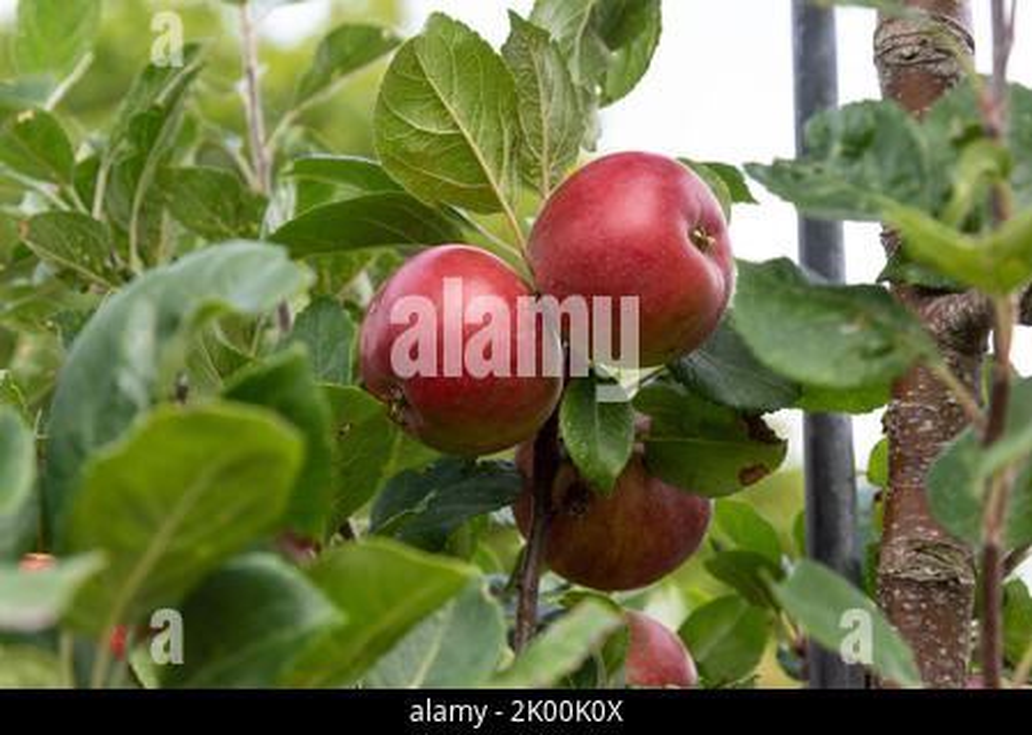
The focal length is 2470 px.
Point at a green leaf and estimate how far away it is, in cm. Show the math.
Position in the image: (148, 350)
Opposite edges: (44, 494), (253, 244)
Size in the image = sqrt((253 - 44)^2 + (494 - 244)^2) = 326 px
Actual size: about 8.9 cm
Depth = focal length * actual size / size in the image = 2470 * 8.9 / 326 = 67.4 cm
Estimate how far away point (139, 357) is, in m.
0.663
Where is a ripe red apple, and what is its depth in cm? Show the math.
Position in the image: (640, 249)
Opposite edges: (564, 184), (720, 318)
Size in the image = sqrt((720 - 564)^2 + (318 - 184)^2) = 206 px
Actual size: about 7.4 cm
Depth = focal length * actual size / size in the image = 2470 * 7.4 / 206 = 88.7 cm
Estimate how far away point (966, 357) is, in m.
0.867
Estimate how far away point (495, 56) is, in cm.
90.8
